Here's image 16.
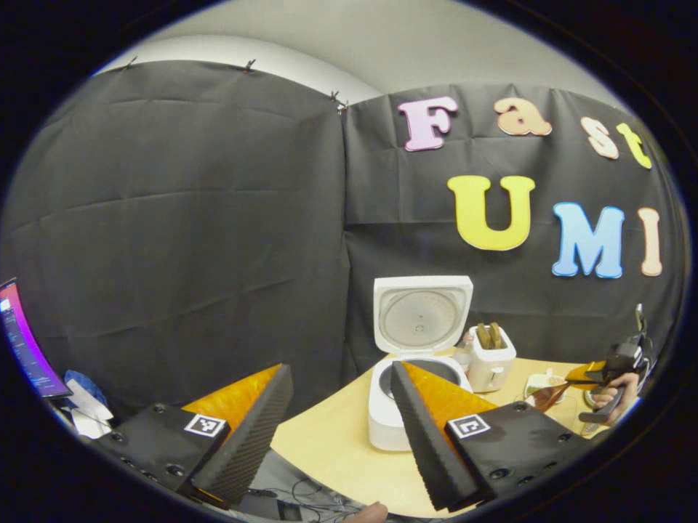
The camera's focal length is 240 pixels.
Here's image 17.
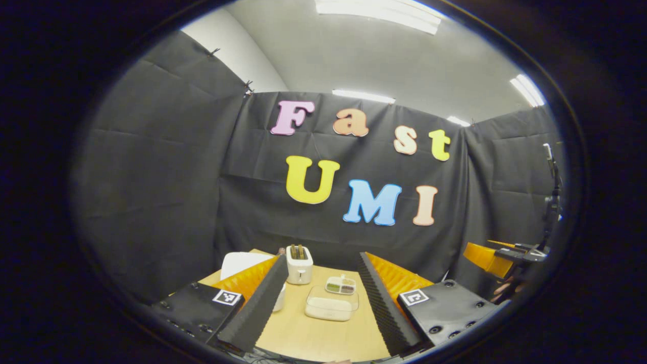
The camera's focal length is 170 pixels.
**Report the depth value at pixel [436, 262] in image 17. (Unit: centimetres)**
Its depth is about 70.3 cm.

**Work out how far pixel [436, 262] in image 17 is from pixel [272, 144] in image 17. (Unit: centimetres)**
I'd say 142.3 cm.

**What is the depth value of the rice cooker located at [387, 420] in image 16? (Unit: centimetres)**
I'd say 35.3 cm.

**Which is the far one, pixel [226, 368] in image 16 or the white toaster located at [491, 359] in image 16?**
Looks like pixel [226, 368] in image 16.

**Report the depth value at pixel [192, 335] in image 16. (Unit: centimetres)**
Pixel [192, 335] in image 16 sits about 60.5 cm away.

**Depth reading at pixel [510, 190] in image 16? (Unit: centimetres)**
It's roughly 69.9 cm from the lens.

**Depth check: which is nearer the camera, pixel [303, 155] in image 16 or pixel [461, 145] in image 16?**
Going with pixel [461, 145] in image 16.

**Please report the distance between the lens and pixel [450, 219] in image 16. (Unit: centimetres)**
88.5 cm or so.

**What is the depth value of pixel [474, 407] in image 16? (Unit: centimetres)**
Close to 7.3 cm.

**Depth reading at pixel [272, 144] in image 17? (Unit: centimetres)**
About 108.8 cm from the camera.

